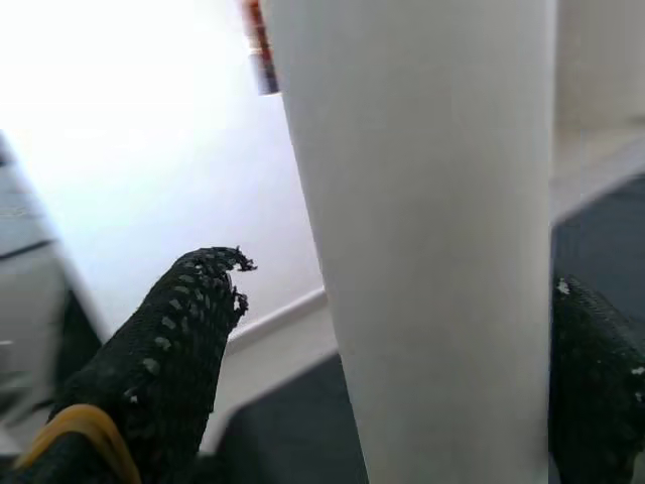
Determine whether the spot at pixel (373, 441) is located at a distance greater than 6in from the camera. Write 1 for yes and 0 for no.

0

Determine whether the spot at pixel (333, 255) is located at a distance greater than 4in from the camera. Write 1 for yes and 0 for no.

0

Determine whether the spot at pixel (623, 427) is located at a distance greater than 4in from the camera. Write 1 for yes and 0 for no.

0

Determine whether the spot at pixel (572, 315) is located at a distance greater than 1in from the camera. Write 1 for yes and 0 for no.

1

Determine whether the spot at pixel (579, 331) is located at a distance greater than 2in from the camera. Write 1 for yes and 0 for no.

1

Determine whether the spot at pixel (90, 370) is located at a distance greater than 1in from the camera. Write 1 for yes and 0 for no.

1

